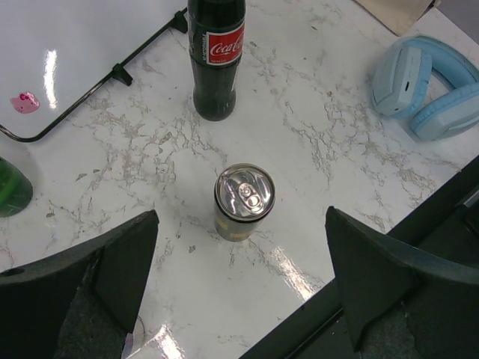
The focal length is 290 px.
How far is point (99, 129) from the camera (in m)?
0.428
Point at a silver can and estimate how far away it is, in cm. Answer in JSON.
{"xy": [245, 194], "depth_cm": 26.3}
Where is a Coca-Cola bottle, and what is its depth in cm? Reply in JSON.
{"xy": [217, 20], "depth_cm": 28.9}
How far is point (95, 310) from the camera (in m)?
0.088
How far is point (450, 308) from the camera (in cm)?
5.8
